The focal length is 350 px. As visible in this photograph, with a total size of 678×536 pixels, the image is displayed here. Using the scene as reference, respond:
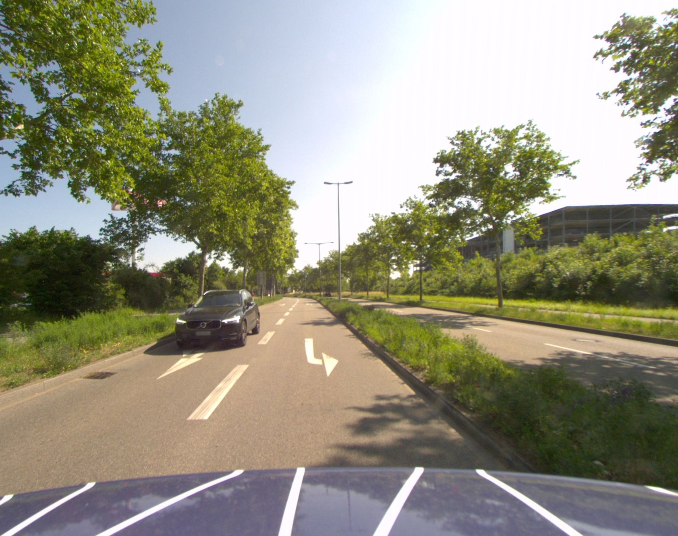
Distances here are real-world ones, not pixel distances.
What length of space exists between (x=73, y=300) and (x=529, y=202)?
83.9ft

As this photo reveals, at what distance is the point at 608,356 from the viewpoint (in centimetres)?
946

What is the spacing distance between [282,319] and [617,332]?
566 inches

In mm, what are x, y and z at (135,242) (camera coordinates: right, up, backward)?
(-11709, 1437, -18920)

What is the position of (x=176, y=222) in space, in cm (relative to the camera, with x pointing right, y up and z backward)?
(-835, 233, -1718)

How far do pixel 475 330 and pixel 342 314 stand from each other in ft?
20.9

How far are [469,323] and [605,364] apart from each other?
958 centimetres

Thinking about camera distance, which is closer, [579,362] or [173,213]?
[579,362]

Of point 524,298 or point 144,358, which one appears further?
point 524,298

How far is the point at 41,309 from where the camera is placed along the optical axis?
1665 centimetres

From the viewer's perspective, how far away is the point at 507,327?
15.9 metres

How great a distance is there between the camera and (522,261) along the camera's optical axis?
1889 inches

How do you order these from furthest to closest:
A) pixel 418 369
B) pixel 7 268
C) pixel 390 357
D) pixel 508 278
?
1. pixel 508 278
2. pixel 7 268
3. pixel 390 357
4. pixel 418 369

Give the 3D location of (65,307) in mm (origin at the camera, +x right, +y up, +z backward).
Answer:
(-14933, -2094, -17333)

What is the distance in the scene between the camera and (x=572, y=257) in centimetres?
3960

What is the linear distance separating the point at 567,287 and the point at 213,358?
32716 millimetres

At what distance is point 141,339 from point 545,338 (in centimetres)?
1362

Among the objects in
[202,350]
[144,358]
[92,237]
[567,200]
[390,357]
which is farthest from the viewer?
[567,200]

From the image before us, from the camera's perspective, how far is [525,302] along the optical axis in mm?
34371

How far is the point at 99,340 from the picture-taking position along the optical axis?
7.89 meters

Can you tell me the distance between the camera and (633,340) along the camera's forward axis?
11.3m

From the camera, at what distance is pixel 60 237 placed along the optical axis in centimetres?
1847

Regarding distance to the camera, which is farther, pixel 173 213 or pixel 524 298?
pixel 524 298
